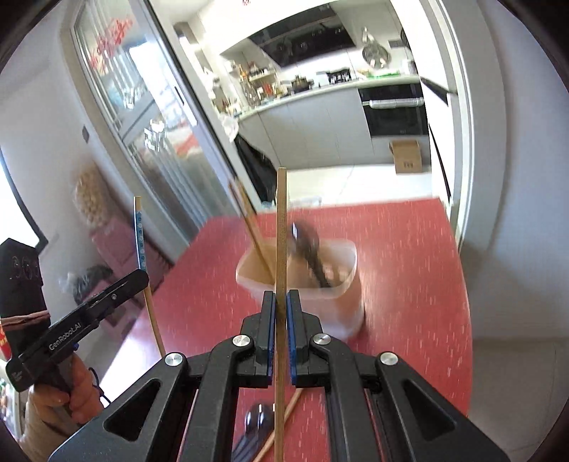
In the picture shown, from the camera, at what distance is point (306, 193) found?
6.030 feet

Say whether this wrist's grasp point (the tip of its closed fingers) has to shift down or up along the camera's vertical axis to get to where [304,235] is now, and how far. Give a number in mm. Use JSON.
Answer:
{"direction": "up", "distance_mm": 45}

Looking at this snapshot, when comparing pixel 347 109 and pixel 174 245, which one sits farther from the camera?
pixel 347 109

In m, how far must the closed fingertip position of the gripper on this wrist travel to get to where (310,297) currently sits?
0.106

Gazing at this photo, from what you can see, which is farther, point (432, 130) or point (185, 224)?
point (185, 224)

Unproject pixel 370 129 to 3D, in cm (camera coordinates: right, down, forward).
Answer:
(77.6, -95.2, 154.7)

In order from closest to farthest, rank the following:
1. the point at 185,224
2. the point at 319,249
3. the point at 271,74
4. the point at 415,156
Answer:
the point at 319,249
the point at 185,224
the point at 415,156
the point at 271,74

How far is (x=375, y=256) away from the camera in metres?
0.385

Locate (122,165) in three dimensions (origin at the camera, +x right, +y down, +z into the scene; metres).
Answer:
(-0.851, -0.423, 0.921)

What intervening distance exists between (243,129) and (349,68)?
1.201m

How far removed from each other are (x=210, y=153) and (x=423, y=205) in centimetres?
60.6

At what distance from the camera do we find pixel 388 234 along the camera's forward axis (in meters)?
0.411

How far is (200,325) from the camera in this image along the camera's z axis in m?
0.416

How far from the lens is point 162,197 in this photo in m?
1.081

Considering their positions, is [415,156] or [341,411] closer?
[341,411]

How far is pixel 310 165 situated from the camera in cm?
212.9

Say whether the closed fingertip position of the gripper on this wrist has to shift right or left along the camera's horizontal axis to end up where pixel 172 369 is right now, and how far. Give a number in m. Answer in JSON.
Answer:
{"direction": "left", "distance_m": 0.036}

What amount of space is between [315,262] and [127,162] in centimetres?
119.0

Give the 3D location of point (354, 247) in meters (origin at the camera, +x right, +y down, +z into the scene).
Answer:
(0.087, 0.006, 0.241)

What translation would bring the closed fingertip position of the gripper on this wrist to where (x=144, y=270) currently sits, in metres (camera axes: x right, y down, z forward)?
(-0.123, -0.011, 0.042)

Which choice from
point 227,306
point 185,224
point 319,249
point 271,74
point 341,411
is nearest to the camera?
point 341,411

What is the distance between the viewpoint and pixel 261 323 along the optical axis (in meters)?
0.084

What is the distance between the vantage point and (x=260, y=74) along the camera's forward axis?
191.8cm

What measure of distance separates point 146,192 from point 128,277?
114.1 centimetres

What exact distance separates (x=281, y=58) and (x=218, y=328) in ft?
8.436

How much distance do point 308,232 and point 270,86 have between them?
97.11 inches

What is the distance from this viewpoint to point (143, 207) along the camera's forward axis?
1.080 m
